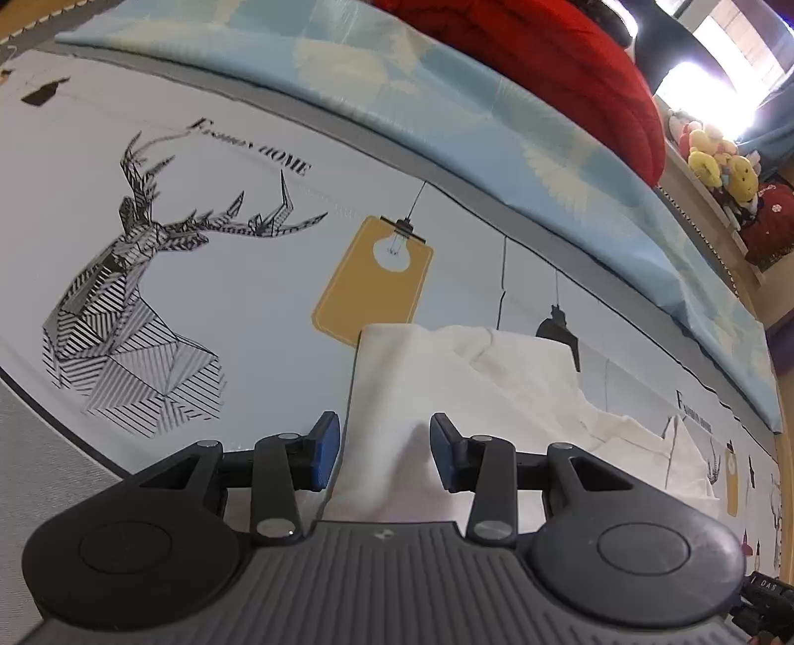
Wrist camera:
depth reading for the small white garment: 224 mm.
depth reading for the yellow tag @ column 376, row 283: 251 mm.
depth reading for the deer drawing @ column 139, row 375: 162 mm.
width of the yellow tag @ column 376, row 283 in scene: 60 mm.
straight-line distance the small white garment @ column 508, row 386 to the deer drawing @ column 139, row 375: 216 mm.
